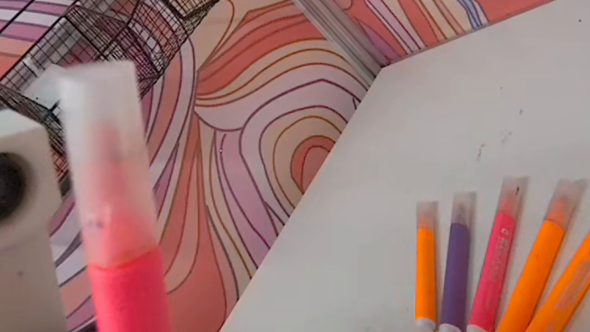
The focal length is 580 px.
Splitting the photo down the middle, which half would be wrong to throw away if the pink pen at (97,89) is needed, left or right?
left
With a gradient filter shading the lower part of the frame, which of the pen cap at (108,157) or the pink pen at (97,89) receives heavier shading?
the pen cap
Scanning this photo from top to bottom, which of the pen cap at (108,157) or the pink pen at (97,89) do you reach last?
the pen cap
